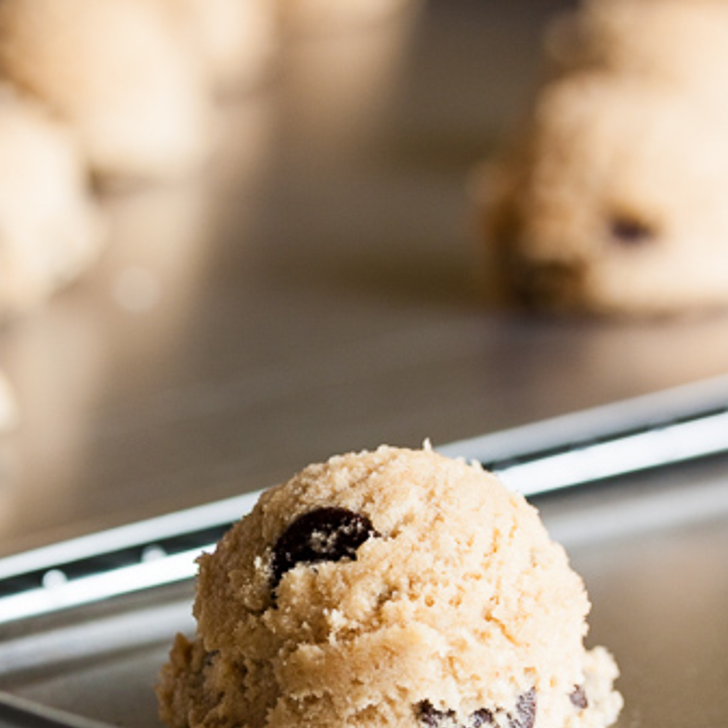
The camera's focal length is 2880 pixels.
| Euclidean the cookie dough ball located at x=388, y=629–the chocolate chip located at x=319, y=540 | 11 mm. |
